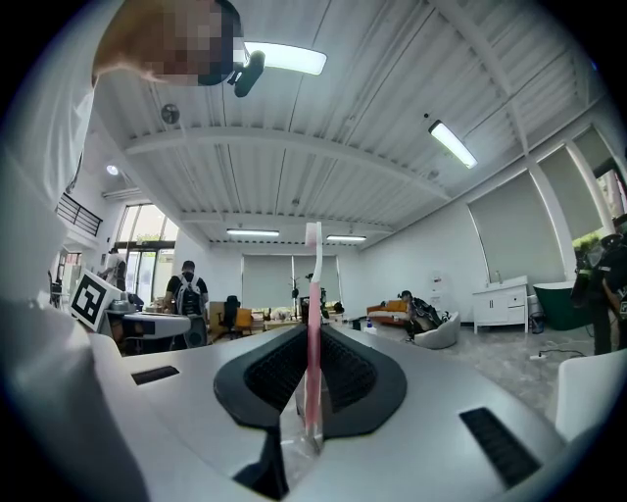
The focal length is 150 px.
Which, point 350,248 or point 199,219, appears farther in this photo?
point 350,248

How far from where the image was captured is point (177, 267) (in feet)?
12.486

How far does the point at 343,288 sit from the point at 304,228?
8.744ft

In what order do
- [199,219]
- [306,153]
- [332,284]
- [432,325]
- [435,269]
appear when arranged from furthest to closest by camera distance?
[332,284] → [435,269] → [199,219] → [432,325] → [306,153]

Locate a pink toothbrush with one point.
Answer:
[313, 283]

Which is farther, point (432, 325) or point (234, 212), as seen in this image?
point (234, 212)

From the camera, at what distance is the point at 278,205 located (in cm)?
287.3

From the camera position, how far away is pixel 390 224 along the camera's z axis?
4003 mm

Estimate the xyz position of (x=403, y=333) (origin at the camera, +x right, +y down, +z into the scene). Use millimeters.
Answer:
(2013, 1811, 2806)

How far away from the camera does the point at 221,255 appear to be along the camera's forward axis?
442.5 cm

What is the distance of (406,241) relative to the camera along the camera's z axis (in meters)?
3.823

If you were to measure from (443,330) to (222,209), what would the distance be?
455.6 cm

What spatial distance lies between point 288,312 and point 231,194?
12.219 ft

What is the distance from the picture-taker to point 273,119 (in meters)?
1.244

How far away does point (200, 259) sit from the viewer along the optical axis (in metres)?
4.147

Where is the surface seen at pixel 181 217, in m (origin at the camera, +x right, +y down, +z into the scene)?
(-2.851, -0.789, 2.506)

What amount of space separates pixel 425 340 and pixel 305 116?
3.550 meters

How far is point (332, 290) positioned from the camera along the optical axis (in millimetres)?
5274
